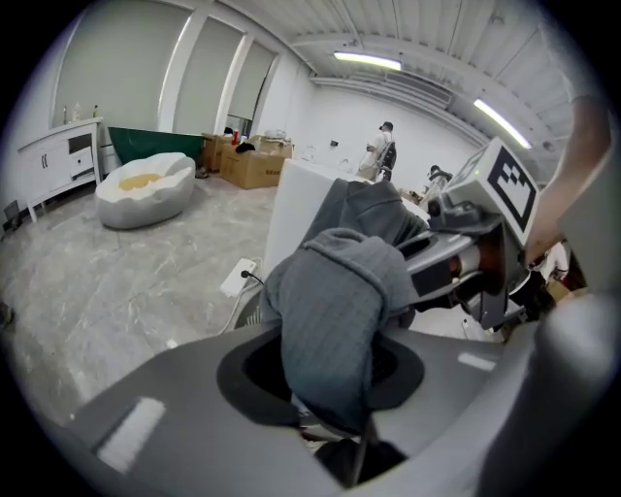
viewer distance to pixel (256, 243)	0.9 metres.
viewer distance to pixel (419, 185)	2.7 metres.
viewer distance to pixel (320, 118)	3.0 metres.
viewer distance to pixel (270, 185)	1.9 metres.
